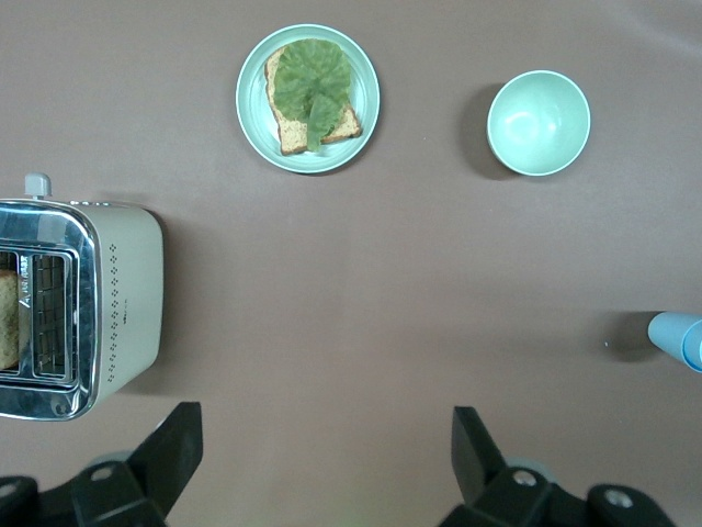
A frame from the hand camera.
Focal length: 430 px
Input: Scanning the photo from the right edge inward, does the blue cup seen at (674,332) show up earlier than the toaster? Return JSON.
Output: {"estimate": "yes"}
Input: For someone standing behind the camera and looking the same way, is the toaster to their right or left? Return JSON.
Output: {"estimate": "left"}
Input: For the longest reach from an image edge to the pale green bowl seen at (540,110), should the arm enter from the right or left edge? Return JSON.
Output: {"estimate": "left"}
